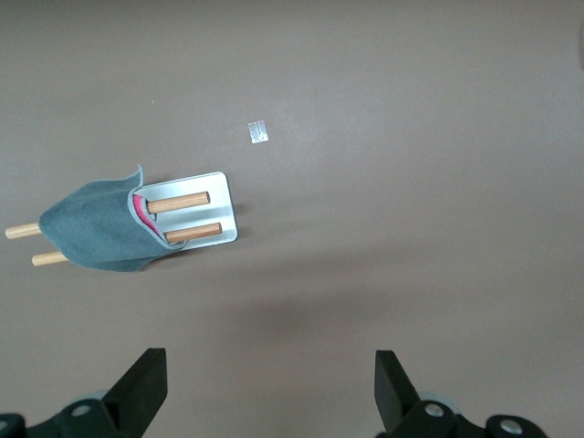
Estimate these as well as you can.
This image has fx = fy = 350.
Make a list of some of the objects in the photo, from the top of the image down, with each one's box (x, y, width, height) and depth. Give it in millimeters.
clear tape piece: [248, 120, 20, 24], 526 mm
blue cloth: [39, 167, 146, 105], 397 mm
white rectangular tray: [136, 172, 101, 78], 534 mm
wooden dowel: [5, 192, 205, 48], 407 mm
wooden dowel: [32, 223, 191, 43], 441 mm

